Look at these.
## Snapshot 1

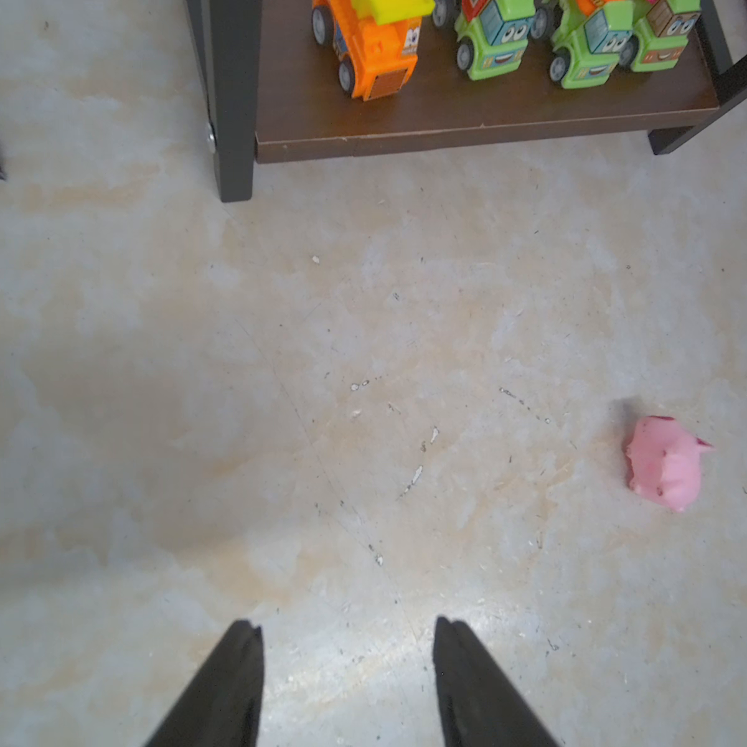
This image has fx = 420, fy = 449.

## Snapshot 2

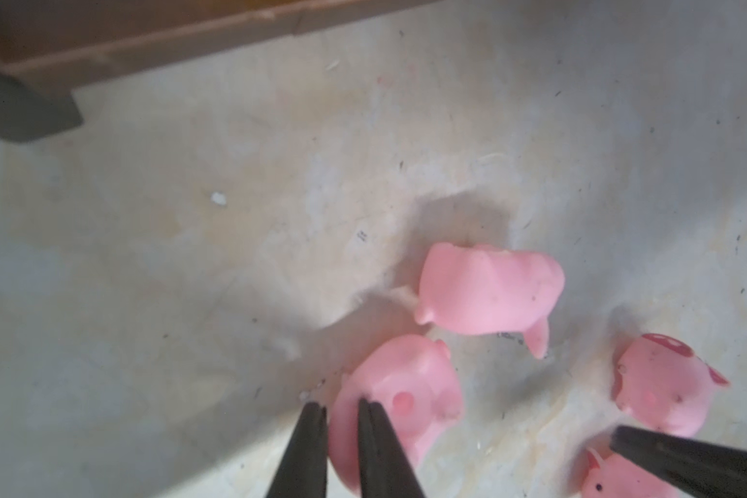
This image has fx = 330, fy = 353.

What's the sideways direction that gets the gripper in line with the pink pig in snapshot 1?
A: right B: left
A
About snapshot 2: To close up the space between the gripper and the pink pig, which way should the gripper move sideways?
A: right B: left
A
